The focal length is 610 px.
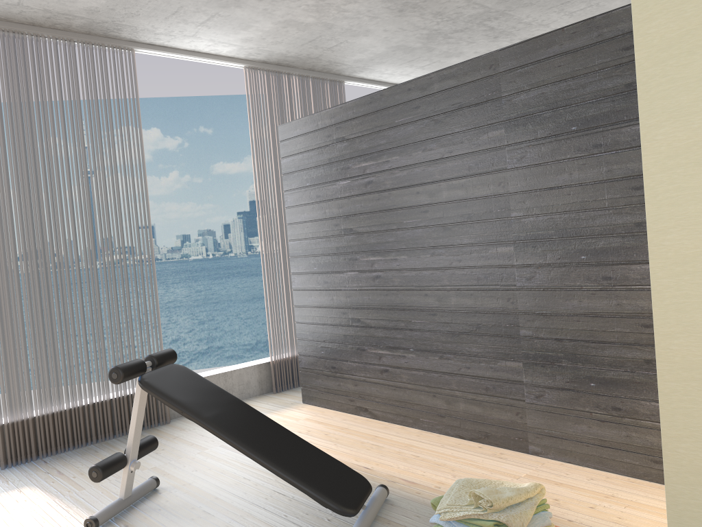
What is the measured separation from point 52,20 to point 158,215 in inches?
1173

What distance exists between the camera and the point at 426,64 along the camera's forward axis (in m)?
5.55

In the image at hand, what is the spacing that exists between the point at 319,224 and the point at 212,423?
2.02 metres

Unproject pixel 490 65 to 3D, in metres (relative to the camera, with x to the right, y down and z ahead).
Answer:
(0.74, -1.05, 3.21)

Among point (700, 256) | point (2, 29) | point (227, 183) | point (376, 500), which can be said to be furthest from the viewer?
point (227, 183)

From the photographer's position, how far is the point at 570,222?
116 inches

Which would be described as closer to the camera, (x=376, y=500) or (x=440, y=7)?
(x=376, y=500)

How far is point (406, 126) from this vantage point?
369 centimetres

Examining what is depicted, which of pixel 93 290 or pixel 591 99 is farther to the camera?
pixel 93 290

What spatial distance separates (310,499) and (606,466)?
4.69 feet

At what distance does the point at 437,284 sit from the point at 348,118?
129 centimetres

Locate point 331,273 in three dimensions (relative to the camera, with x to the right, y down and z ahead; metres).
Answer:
(-0.14, 0.07, 4.33)

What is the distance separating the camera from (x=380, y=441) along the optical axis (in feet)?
12.0

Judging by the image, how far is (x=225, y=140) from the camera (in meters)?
33.1

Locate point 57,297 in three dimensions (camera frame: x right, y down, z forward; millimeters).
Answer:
(-1928, 223, 3999)

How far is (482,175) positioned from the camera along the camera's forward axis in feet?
10.9

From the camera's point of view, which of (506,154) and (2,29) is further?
(2,29)

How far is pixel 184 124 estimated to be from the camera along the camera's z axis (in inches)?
1284

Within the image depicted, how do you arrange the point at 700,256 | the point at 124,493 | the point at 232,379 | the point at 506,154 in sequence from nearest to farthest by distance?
the point at 700,256, the point at 124,493, the point at 506,154, the point at 232,379

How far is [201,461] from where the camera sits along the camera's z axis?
358cm

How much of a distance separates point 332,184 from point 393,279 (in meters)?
0.84

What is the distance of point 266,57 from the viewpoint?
4.96 metres

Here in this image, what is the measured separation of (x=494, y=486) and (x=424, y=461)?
2.69ft
